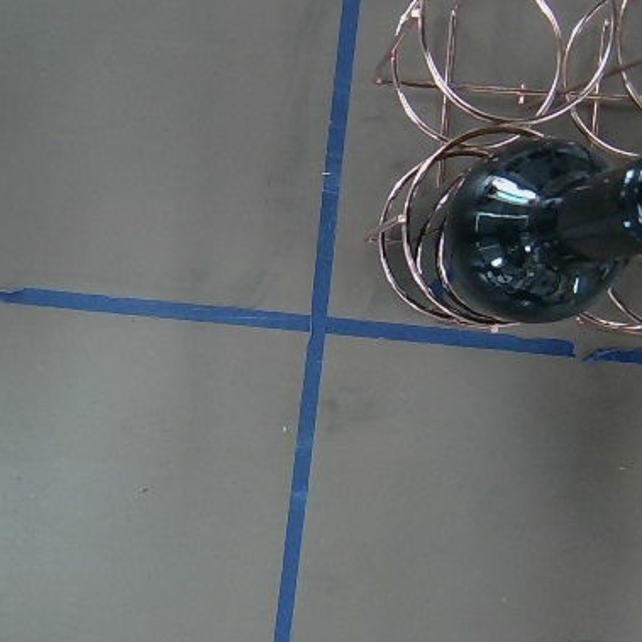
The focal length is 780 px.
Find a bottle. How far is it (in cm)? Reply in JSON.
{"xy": [546, 224], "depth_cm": 27.2}
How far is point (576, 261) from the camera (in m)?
0.28
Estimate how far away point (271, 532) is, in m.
0.47
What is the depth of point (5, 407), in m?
0.46
